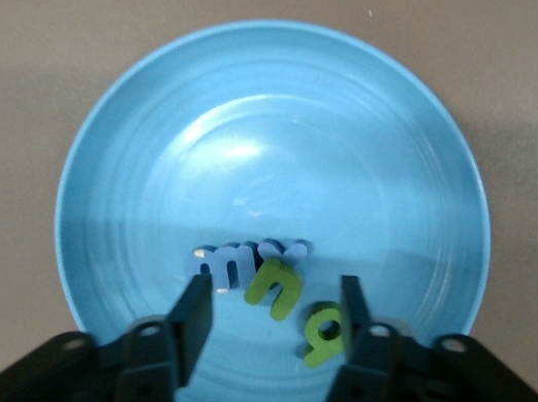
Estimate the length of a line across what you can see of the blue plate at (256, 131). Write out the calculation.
True span ≈ 19.6 cm
Edge pixels: (57, 211), (486, 211)
Apparent span = 486 − 57 = 429 px
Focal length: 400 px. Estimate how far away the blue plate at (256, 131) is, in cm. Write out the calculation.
Depth = focal length × true span / apparent span = 400 × 19.6 / 429 = 18.3 cm
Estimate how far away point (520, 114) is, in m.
0.20
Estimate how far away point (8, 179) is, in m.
0.21
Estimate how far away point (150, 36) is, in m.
0.20
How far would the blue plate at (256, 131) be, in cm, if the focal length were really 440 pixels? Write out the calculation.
Depth = focal length × true span / apparent span = 440 × 19.6 / 429 = 20.1 cm
